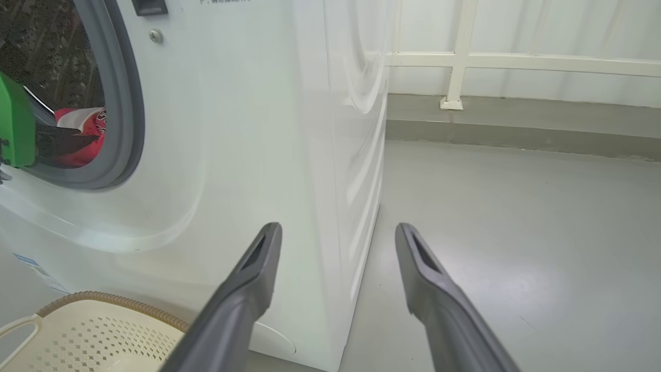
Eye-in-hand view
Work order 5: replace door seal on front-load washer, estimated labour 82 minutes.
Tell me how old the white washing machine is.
I can't tell the machine's age from this photo.
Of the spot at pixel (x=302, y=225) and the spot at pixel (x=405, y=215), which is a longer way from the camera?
spot at pixel (x=405, y=215)
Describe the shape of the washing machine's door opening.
The door opening is round.
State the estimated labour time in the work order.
82 minutes
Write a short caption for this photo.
Front-loading washer beside a laundry basket
